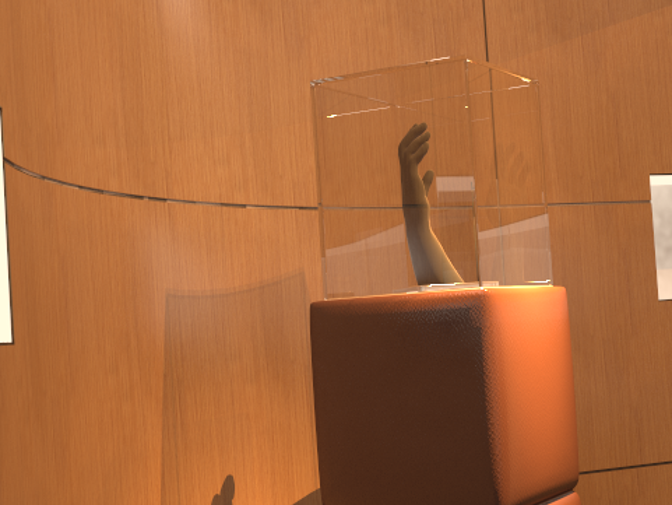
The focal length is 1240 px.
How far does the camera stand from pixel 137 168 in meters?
2.93

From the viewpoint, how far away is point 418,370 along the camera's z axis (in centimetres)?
264

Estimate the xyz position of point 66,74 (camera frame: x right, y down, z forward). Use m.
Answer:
(-0.56, -0.37, 2.65)

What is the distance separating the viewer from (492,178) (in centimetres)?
270

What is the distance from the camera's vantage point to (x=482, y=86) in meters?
2.70

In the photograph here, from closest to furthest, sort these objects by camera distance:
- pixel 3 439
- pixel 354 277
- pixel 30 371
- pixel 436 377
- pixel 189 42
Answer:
1. pixel 3 439
2. pixel 30 371
3. pixel 436 377
4. pixel 354 277
5. pixel 189 42

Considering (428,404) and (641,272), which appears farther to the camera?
(641,272)

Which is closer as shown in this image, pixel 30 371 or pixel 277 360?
pixel 30 371

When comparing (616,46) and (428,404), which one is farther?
(616,46)

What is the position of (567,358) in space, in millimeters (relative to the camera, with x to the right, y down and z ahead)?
(549, 252, 2899)

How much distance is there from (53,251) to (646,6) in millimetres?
2253

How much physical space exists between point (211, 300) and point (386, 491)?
74 centimetres

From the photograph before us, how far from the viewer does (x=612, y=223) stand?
3848mm

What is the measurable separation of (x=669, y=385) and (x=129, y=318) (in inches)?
73.0

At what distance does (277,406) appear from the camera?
3300mm

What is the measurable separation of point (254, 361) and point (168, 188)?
52 centimetres

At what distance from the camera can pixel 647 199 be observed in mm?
3887

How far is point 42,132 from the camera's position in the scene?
2.50 metres

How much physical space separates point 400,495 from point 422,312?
400mm

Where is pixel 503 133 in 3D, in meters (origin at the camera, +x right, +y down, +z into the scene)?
(0.38, -0.27, 2.77)

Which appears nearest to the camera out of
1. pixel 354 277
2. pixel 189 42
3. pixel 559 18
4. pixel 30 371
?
pixel 30 371

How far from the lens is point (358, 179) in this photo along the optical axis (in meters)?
2.78

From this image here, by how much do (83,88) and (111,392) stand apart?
65 centimetres
